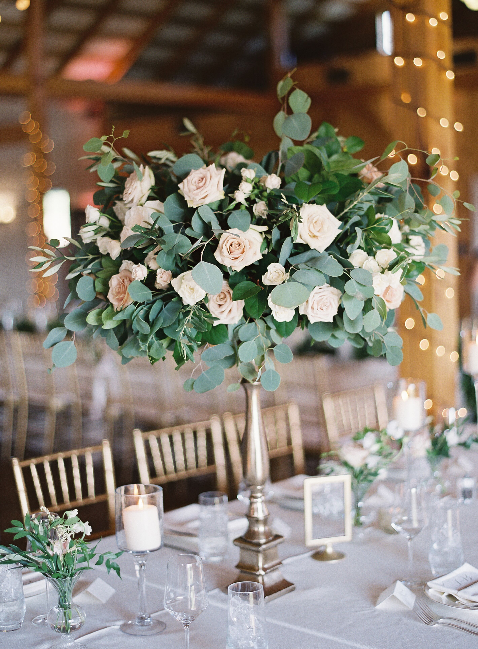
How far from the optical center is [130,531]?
1.34 m

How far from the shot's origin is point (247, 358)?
1362 millimetres

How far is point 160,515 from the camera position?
4.45ft

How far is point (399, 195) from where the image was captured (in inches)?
59.0

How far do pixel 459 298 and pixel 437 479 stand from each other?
724 centimetres

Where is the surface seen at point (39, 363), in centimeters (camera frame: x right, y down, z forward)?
(-160, 32, 562)

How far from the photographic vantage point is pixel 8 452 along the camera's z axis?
559 centimetres

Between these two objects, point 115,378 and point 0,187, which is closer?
point 115,378

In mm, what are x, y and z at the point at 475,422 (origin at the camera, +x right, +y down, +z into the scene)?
(1137, 472, 3375)

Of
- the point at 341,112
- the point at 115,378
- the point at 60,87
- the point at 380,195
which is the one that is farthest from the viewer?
the point at 341,112

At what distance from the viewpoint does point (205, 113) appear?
11.2 metres

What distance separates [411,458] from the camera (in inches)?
73.1

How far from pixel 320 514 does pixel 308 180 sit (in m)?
0.93

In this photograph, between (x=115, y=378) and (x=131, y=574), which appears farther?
(x=115, y=378)

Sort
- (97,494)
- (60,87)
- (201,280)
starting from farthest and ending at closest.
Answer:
1. (60,87)
2. (97,494)
3. (201,280)

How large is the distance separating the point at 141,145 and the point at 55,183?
1531 mm

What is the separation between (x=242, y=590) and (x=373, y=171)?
3.01ft

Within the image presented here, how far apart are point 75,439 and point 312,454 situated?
203 cm

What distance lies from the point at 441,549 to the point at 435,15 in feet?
8.46

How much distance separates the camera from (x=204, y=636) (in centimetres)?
131

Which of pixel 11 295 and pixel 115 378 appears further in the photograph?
pixel 11 295

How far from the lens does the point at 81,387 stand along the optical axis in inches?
233

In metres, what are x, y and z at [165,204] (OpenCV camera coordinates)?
(-0.14, -0.23, 1.34)
